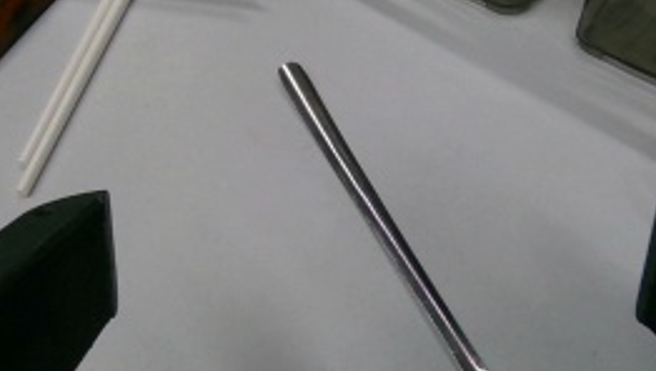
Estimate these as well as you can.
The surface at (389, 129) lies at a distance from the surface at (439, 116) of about 18 mm.
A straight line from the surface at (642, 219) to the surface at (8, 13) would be 269 mm long.
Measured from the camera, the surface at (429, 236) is 158 mm away.
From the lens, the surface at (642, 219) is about 154 mm away.
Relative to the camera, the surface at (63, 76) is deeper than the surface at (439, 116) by 39 mm.
